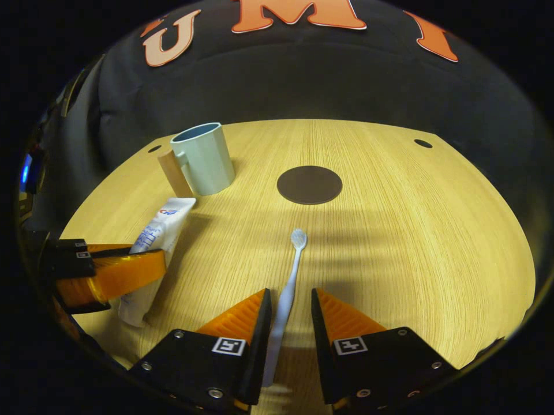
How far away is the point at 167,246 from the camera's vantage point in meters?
0.155

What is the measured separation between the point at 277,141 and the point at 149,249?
339 millimetres

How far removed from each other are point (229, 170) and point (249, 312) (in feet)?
0.721

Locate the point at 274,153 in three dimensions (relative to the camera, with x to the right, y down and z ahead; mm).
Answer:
(-5, -117, 336)

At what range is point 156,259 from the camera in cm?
12.9

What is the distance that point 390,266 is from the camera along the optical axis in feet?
0.483

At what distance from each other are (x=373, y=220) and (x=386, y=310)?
0.384 ft

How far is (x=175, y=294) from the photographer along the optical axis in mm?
150

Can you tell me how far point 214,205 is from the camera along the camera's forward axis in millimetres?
245

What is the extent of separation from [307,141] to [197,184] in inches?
9.61

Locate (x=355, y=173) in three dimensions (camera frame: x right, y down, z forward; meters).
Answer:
(0.120, -0.061, 0.264)

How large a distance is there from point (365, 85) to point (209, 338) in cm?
60.4

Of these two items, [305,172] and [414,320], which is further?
[305,172]

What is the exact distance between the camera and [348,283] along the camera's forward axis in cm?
14.3

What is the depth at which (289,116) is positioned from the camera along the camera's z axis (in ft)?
1.659

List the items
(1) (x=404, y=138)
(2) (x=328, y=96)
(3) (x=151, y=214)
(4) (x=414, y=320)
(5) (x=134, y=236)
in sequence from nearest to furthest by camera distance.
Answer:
(4) (x=414, y=320)
(5) (x=134, y=236)
(3) (x=151, y=214)
(1) (x=404, y=138)
(2) (x=328, y=96)

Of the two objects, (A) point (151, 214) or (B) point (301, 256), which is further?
(A) point (151, 214)

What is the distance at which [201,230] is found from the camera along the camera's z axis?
8.41 inches

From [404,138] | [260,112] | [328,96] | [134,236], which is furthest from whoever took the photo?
[260,112]

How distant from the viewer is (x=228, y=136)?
45.0cm

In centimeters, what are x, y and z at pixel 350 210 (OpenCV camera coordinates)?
(8.7, 0.4, 20.9)

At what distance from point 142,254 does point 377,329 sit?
175 mm

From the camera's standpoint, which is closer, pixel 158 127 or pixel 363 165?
pixel 363 165
